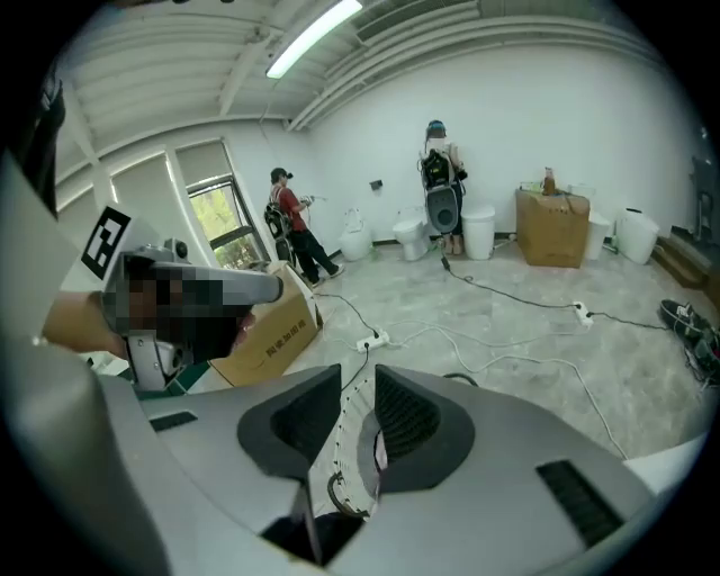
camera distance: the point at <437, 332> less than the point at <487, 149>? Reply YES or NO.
YES
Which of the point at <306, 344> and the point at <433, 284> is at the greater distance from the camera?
point at <433, 284>
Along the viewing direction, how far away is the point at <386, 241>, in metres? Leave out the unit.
2.97
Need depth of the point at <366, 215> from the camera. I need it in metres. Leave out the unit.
2.90
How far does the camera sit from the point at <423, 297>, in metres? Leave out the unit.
1.41
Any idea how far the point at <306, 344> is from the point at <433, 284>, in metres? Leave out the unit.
1.25
